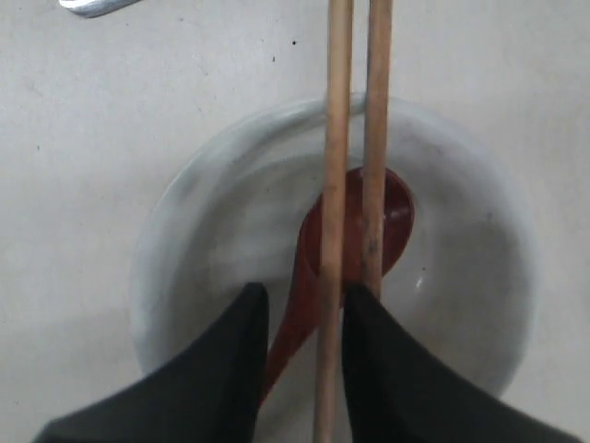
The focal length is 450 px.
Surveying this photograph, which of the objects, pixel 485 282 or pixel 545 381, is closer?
pixel 485 282

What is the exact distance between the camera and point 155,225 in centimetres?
13.5

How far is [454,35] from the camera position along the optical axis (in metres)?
0.184

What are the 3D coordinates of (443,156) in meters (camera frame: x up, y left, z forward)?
(0.015, -0.048, 0.145)

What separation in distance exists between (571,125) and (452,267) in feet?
0.271

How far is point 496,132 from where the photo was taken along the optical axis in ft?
0.631

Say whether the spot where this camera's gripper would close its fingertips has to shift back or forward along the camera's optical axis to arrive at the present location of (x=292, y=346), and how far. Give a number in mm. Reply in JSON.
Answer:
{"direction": "forward", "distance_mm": 43}

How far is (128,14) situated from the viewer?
0.171 meters

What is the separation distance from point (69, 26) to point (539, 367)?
248 millimetres

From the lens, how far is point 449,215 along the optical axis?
17.0cm

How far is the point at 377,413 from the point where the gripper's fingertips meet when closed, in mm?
42

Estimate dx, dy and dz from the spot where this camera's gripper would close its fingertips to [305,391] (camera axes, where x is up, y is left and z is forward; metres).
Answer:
(-0.048, -0.003, 0.079)

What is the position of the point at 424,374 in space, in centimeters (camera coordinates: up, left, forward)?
(-2.8, -2.2, 7.7)

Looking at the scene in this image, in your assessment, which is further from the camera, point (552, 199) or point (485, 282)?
point (552, 199)

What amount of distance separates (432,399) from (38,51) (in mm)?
176

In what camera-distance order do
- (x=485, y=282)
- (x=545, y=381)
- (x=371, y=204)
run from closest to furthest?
(x=371, y=204), (x=485, y=282), (x=545, y=381)

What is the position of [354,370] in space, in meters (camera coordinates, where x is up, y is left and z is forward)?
(-0.038, -0.014, 0.103)

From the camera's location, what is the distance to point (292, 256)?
0.187 metres

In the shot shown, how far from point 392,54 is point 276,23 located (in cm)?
4.8

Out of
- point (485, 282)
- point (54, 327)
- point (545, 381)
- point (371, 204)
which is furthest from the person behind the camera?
point (545, 381)

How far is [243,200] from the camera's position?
0.176m

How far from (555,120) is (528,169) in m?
0.023

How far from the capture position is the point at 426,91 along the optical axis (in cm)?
18.7

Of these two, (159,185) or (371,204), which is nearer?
(371,204)

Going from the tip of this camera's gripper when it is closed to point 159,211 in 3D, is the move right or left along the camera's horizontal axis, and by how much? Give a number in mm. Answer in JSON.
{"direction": "left", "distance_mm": 41}

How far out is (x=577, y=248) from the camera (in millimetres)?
205

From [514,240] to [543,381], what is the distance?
11.0 cm
